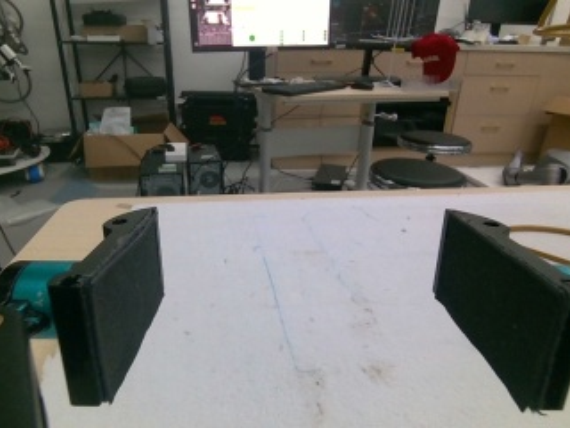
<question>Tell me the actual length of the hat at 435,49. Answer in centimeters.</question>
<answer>19.5 cm.</answer>
